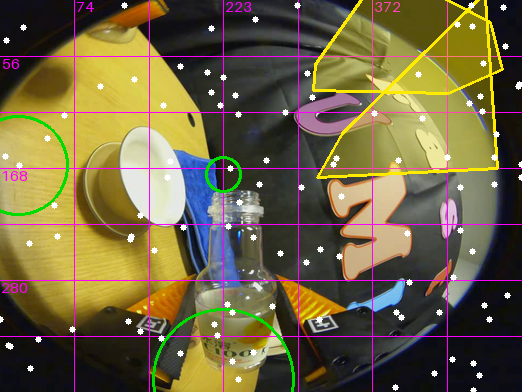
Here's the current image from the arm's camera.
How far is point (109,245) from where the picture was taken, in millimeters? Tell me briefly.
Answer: 98 mm from the camera.
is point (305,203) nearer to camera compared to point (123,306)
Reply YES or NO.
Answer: NO
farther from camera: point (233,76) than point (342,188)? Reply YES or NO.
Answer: YES
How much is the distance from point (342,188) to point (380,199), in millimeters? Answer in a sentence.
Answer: I get 148 mm.
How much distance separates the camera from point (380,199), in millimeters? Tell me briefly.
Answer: Estimated at 478 mm.
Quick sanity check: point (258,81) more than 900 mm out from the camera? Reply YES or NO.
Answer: NO
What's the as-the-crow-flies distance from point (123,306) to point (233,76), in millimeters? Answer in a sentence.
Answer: They're about 944 mm apart.
